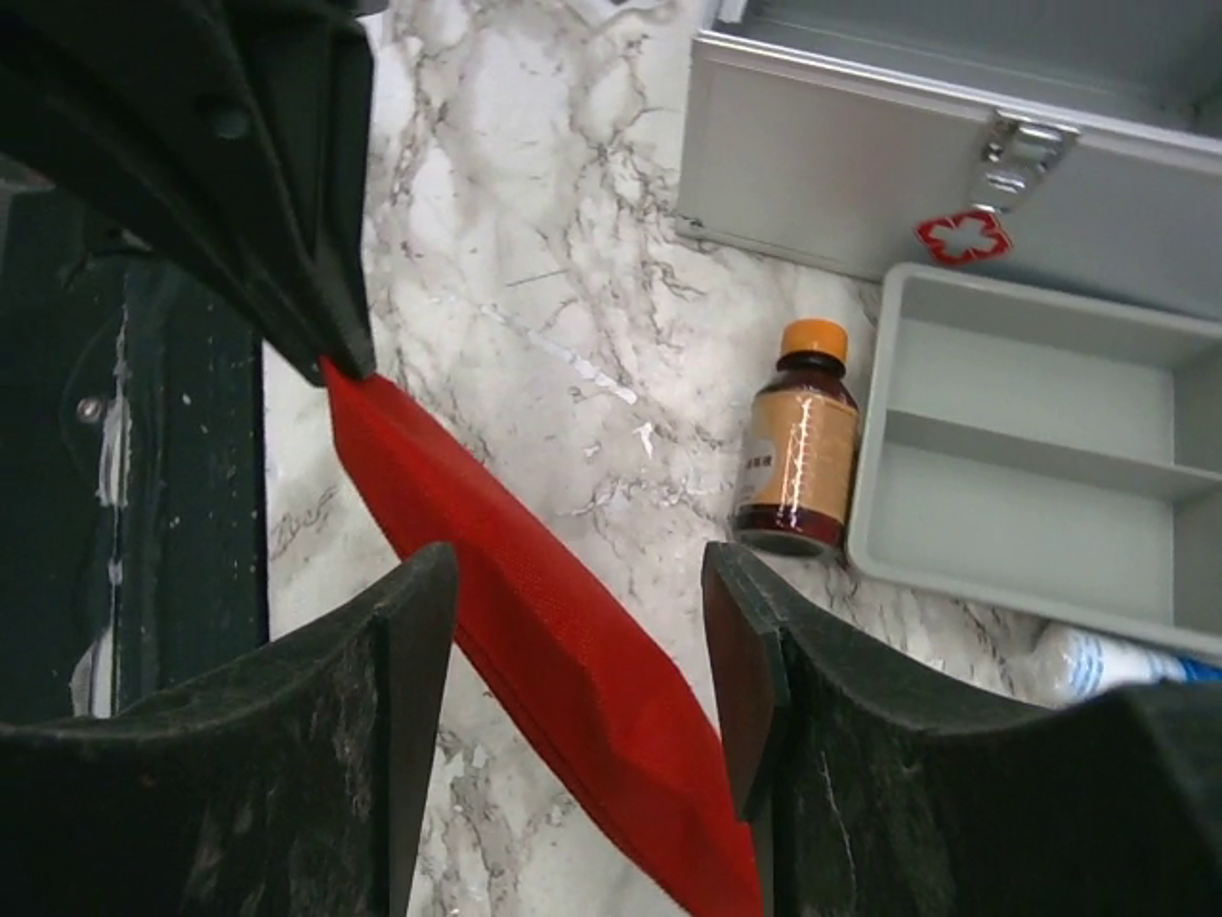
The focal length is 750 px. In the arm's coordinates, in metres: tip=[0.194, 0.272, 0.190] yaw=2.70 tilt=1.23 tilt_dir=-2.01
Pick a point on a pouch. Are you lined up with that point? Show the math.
Pouch: at (556, 652)
Where the gripper would land if it went straight down: (583, 576)
Gap right in the picture ≈ -0.005 m
Gap up in the picture ≈ -0.017 m
Picture right, in the arm's axes = (cos(yaw), sin(yaw)) = (cos(2.70), sin(2.70)) = (-0.904, 0.427)
Picture up, in the arm's axes = (-sin(yaw), cos(yaw)) = (-0.427, -0.904)
Move = gap right × picture right + gap up × picture up = -0.005 × (-0.904, 0.427) + (-0.017) × (-0.427, -0.904) = (0.012, 0.013) m
Target = tip + move = (0.194, 0.272) + (0.012, 0.013) = (0.206, 0.285) m
Distance to move = √(0.012² + 0.013²) = 0.018 m
Lined up (within 0.02 m)? 0.018 < 0.02, so yes
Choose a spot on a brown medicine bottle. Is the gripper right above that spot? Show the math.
Brown medicine bottle: at (800, 449)
Where the gripper would land if it went straight down: (583, 576)
Gap right in the picture ≈ 0.082 m
Gap up in the picture ≈ 0.072 m
Picture right, in the arm's axes = (cos(yaw), sin(yaw)) = (cos(2.70), sin(2.70)) = (-0.904, 0.427)
Picture up, in the arm's axes = (-sin(yaw), cos(yaw)) = (-0.427, -0.904)
Move = gap right × picture right + gap up × picture up = 0.082 × (-0.904, 0.427) + 0.072 × (-0.427, -0.904) = (-0.105, -0.030) m
Target = tip + move = (0.194, 0.272) + (-0.105, -0.030) = (0.089, 0.242) m
Distance to move = √((-0.105)² + (-0.030)²) = 0.109 m
Lined up (within 0.02 m)? 0.109 ≥ 0.02, so no
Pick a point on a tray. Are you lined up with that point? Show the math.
Tray: at (1032, 480)
Where the gripper would land if it went straight down: (583, 576)
Gap right in the picture ≈ 0.195 m
Gap up in the picture ≈ 0.071 m
Picture right, in the arm's axes = (cos(yaw), sin(yaw)) = (cos(2.70), sin(2.70)) = (-0.904, 0.427)
Picture up, in the arm's axes = (-sin(yaw), cos(yaw)) = (-0.427, -0.904)
Move = gap right × picture right + gap up × picture up = 0.195 × (-0.904, 0.427) + 0.071 × (-0.427, -0.904) = (-0.207, 0.019) m
Target = tip + move = (0.194, 0.272) + (-0.207, 0.019) = (-0.013, 0.291) m
Distance to move = √((-0.207)² + 0.019²) = 0.208 m
Lined up (within 0.02 m)? 0.208 ≥ 0.02, so no
